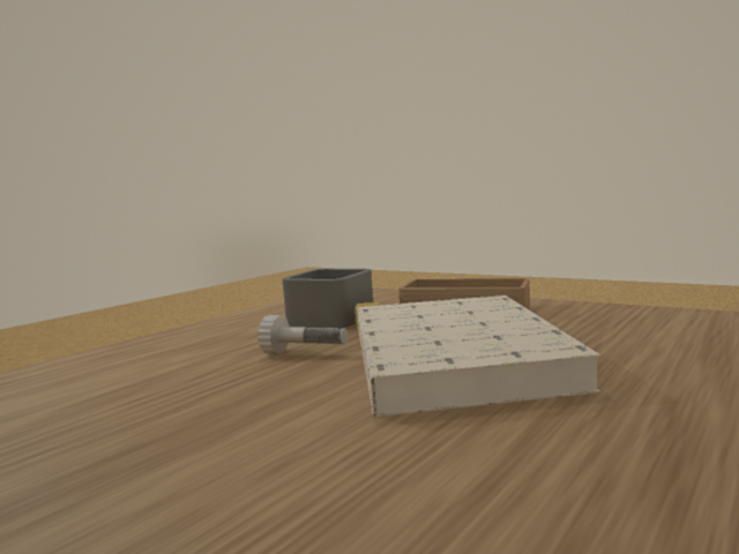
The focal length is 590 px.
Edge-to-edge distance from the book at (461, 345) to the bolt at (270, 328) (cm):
1.3 centimeters
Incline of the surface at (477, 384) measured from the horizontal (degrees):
90°
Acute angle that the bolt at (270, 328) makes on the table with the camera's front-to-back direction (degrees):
68°
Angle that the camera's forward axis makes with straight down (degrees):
81°
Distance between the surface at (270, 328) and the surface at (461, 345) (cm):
20.2 centimeters
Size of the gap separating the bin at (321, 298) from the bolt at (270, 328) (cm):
8.2 centimeters
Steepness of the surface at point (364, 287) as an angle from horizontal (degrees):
90°
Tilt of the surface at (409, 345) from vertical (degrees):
90°
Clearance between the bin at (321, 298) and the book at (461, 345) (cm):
3.5 centimeters
